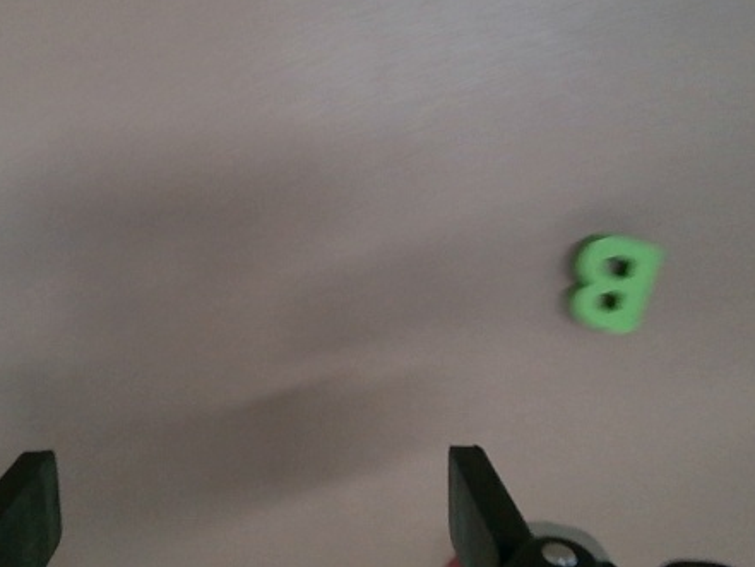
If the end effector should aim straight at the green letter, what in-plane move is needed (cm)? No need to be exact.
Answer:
12 centimetres right, 4 centimetres up
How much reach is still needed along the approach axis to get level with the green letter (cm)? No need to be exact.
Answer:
about 6 centimetres
